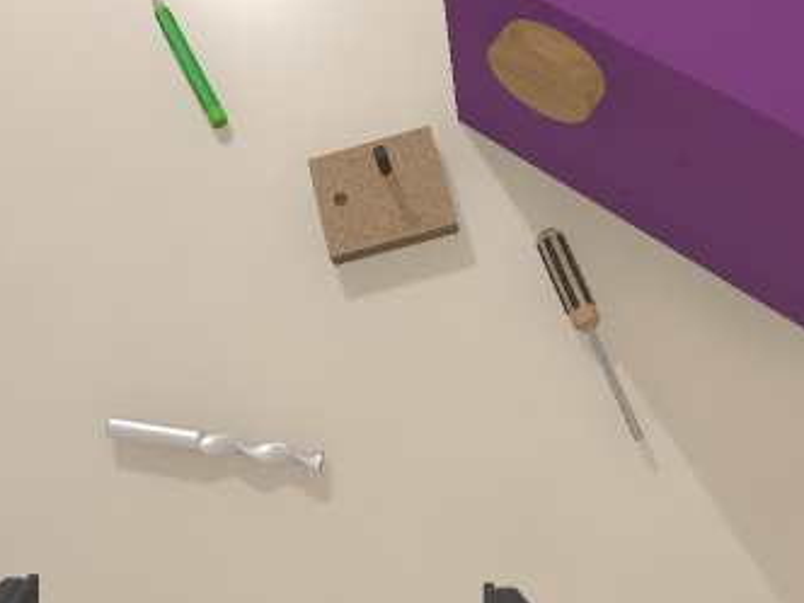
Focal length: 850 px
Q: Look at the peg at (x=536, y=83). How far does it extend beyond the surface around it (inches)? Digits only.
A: 0.4
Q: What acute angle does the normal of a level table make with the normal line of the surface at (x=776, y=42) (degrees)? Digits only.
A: 0
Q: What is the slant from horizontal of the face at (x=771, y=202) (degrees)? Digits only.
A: 90
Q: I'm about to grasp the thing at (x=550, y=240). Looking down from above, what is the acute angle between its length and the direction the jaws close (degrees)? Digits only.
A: 71
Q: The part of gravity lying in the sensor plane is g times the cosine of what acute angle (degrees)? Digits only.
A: 74
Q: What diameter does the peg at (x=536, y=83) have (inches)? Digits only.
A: 1.9
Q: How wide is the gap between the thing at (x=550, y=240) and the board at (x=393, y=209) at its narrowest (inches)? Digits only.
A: 1.5
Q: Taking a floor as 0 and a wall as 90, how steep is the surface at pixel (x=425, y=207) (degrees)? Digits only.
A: 0
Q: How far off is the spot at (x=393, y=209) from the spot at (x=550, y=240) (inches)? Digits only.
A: 3.1
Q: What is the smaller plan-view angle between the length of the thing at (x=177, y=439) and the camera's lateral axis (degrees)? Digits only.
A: 8
